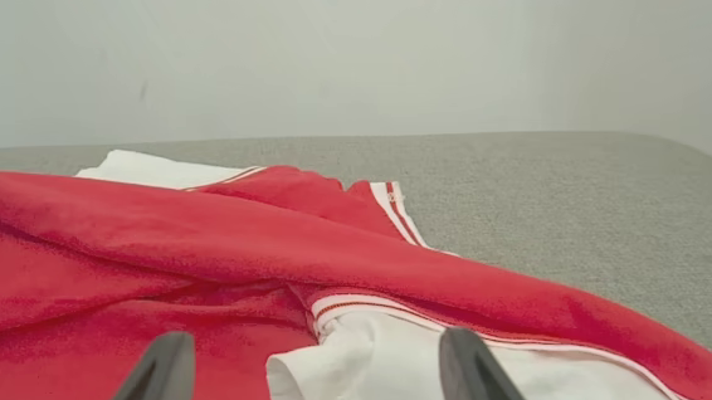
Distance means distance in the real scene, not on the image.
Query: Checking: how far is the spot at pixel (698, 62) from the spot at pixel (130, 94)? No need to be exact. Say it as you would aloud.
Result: fifty-nine centimetres
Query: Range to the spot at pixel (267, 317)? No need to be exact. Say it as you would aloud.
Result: twenty-four centimetres
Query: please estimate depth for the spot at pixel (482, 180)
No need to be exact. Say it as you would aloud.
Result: forty-two centimetres
